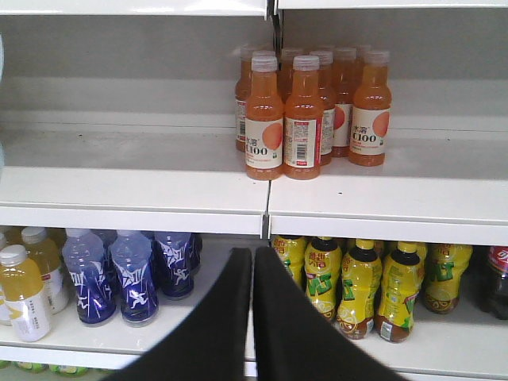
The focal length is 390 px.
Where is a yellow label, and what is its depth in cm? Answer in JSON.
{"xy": [360, 275], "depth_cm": 66.7}
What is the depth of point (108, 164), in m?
0.728
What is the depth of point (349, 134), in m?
0.729
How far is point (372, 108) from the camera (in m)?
0.667
